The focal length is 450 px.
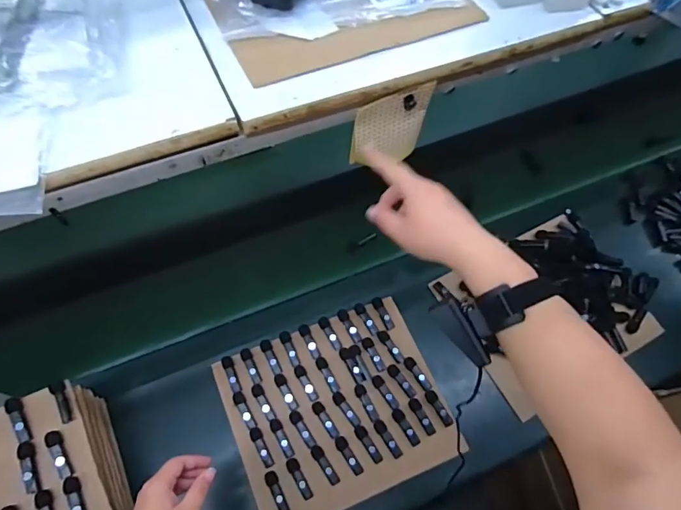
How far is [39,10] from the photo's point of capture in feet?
1.636

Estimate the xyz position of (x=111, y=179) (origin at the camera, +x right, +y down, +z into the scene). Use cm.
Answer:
(-22.2, -7.2, 43.3)

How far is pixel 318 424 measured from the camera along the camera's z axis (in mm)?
729

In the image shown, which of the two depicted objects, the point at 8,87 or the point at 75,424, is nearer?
the point at 8,87

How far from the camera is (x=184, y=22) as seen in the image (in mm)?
523

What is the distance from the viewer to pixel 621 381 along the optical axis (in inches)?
13.38

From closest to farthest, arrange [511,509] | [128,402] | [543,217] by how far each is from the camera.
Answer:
[128,402], [543,217], [511,509]

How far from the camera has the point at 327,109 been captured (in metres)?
0.484

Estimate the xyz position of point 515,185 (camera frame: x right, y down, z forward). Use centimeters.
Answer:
(39.1, -15.3, 103.8)

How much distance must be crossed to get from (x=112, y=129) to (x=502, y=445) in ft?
2.377

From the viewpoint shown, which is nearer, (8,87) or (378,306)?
(8,87)

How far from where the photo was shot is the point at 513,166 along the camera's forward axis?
1.046m

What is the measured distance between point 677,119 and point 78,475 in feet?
4.808

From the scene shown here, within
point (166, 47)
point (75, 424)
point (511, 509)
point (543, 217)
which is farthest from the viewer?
point (511, 509)

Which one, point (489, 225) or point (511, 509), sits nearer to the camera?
point (489, 225)

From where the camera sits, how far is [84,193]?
0.434 metres

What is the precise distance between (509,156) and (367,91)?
66.9cm

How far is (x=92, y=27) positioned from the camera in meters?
0.486

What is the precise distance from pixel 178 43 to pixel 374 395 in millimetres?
587

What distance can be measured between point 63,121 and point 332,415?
0.559 m

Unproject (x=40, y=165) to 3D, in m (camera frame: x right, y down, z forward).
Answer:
(-0.274, -0.081, 0.407)

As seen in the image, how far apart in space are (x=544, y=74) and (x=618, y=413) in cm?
148.7

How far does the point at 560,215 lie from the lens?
38.12 inches
